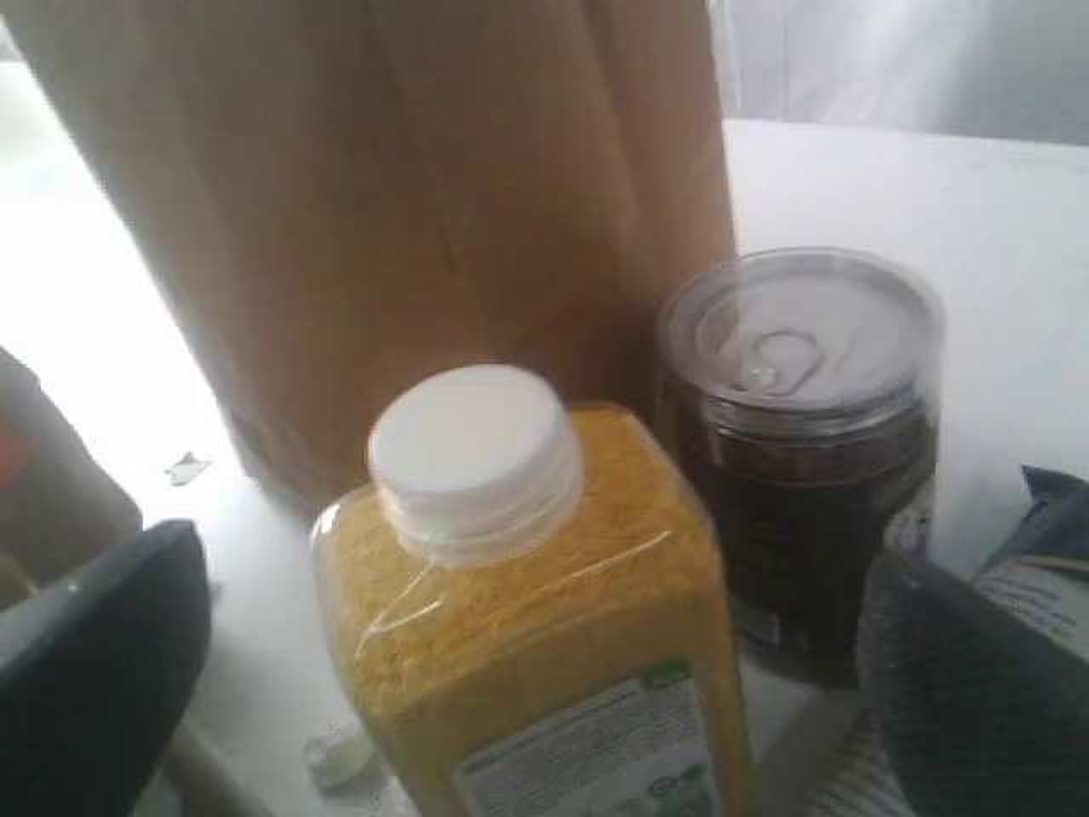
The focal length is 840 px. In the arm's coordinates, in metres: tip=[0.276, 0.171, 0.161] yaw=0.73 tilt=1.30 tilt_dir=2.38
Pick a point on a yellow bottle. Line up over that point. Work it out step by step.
Yellow bottle: at (523, 586)
Going straight down, the gripper lands: below the picture
Offset right in the picture ≈ -0.012 m
Offset up in the picture ≈ 0.031 m
Picture right, in the arm's axes = (cos(yaw), sin(yaw)) = (cos(0.73), sin(0.73)) = (0.745, 0.667)
Picture up, in the arm's axes = (-sin(yaw), cos(yaw)) = (-0.667, 0.745)
Move = offset right × picture right + offset up × picture up = -0.012 × (0.745, 0.667) + 0.031 × (-0.667, 0.745) = (-0.030, 0.015) m
Target = tip + move = (0.276, 0.171) + (-0.030, 0.015) = (0.246, 0.186) m
Distance to move = √((-0.030)² + 0.015²) = 0.034 m
Lined up before the move (within 0.02 m)? 0.034 ≥ 0.02, so no
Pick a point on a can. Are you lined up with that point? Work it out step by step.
Can: at (803, 353)
Going straight down, the gripper lands: below the picture
Offset right in the picture ≈ 0.061 m
Offset up in the picture ≈ 0.107 m
Picture right, in the arm's axes = (cos(yaw), sin(yaw)) = (cos(0.73), sin(0.73)) = (0.745, 0.667)
Picture up, in the arm's axes = (-sin(yaw), cos(yaw)) = (-0.667, 0.745)
Move = offset right × picture right + offset up × picture up = 0.061 × (0.745, 0.667) + 0.107 × (-0.667, 0.745) = (-0.026, 0.120) m
Target = tip + move = (0.276, 0.171) + (-0.026, 0.120) = (0.250, 0.291) m
Distance to move = √((-0.026)² + 0.120²) = 0.123 m
Lined up (within 0.02 m)? 0.123 ≥ 0.02, so no
